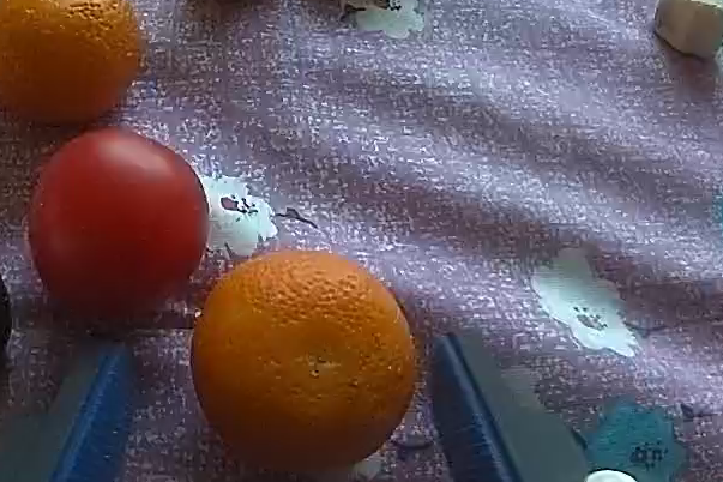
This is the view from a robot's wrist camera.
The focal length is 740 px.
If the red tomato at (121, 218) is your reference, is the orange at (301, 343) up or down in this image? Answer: down
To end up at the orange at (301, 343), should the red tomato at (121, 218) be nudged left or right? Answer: right
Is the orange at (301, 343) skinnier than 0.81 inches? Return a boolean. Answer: false
